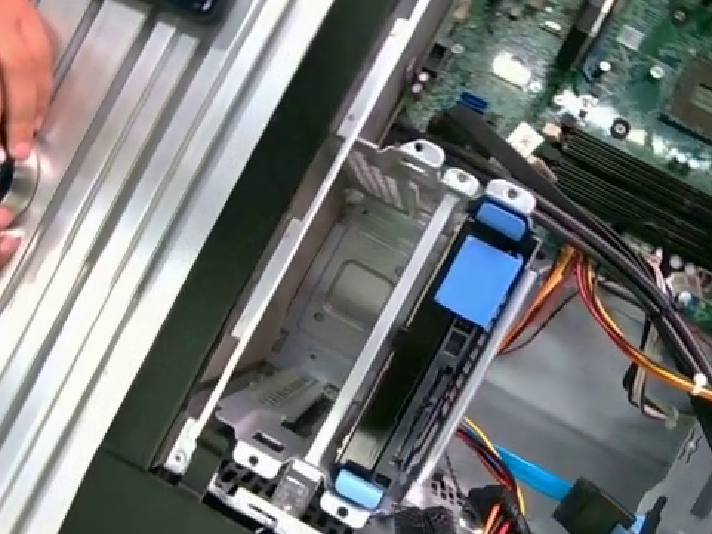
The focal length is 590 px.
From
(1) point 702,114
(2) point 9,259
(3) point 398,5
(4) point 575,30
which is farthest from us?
(2) point 9,259

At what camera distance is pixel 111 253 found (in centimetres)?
38.4

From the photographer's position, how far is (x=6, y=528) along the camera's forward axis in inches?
15.03

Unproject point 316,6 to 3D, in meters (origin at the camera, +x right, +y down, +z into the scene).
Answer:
(-0.025, -0.164, 0.375)

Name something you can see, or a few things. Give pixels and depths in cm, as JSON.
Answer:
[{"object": "drive cage", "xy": [360, 262], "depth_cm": 35.9}, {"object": "disk", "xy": [424, 397], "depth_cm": 20.3}]

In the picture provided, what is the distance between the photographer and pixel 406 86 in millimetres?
345

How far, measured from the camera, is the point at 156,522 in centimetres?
19.2

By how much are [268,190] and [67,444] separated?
0.923 feet

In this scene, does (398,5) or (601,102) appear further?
(601,102)

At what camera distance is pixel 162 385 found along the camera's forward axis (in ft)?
0.64

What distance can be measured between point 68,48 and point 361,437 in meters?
0.34

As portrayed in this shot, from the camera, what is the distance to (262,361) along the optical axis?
1.112 feet

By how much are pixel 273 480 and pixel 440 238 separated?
0.338 ft

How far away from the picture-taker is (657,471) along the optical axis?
33.4 centimetres

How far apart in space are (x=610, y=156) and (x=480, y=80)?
87 mm

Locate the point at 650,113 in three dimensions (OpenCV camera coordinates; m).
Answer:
(0.170, -0.089, 0.330)

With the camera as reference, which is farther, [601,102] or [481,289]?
[601,102]

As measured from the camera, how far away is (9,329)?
0.39 m
